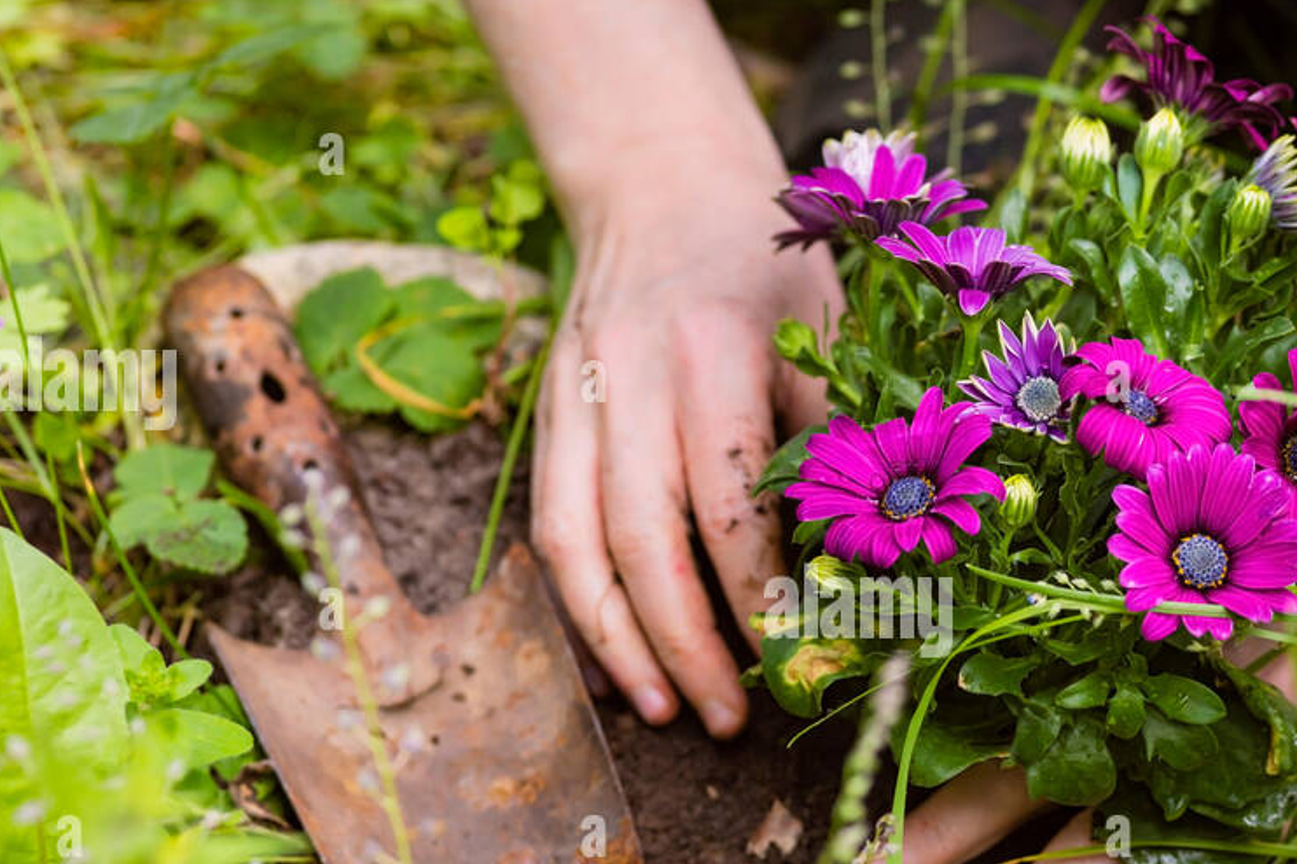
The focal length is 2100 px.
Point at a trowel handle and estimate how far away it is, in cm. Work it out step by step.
Location: (292, 455)
Opposite edges: (198, 273), (416, 693)
Size in pixels = √((416 − 198)² + (693 − 273)²) = 473 px
True size ≈ 13.7 cm
Depth = focal length × true size ÷ size in pixels = 2100 × 13.7 ÷ 473 = 60.8 cm
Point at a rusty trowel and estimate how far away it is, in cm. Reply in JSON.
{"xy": [432, 728], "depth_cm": 56.8}
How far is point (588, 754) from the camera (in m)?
0.558
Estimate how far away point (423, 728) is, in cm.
56.8
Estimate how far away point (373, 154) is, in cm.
74.2
